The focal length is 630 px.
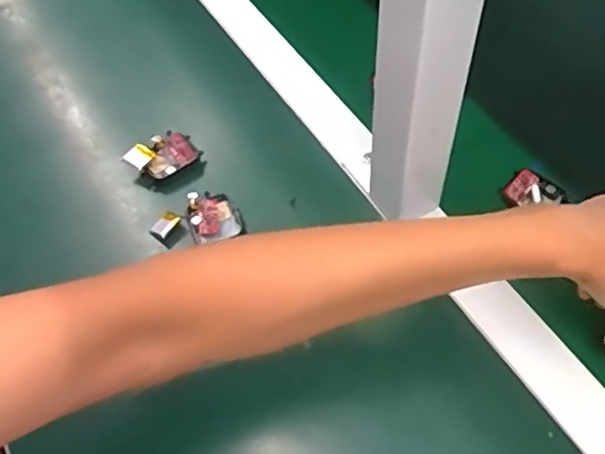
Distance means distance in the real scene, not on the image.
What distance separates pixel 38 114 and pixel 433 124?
36.4cm

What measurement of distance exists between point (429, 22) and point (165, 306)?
193mm

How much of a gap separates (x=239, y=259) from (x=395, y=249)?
0.079 meters

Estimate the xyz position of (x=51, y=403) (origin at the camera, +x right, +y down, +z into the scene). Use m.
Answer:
(-0.113, 0.080, 0.289)

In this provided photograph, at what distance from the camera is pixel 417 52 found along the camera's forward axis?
0.329 metres

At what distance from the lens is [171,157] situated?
51.2cm

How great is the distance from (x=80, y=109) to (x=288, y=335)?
33.7cm

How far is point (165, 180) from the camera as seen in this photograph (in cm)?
50.5

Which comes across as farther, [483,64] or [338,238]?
[483,64]

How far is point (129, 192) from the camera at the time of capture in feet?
1.658

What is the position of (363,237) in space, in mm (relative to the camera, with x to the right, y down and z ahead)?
(32, 5, 324)

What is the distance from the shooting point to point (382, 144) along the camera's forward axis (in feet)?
1.400

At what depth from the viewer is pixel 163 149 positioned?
0.512 metres

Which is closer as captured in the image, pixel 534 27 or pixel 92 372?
pixel 92 372

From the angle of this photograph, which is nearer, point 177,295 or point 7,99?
point 177,295

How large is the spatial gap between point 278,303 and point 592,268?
0.167 meters

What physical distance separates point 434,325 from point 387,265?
185 millimetres

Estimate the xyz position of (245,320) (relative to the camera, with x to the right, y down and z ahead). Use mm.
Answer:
(-29, 48, 321)

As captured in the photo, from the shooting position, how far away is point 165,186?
1.666ft

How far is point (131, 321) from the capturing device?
0.999 feet

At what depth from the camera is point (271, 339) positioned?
33.3cm
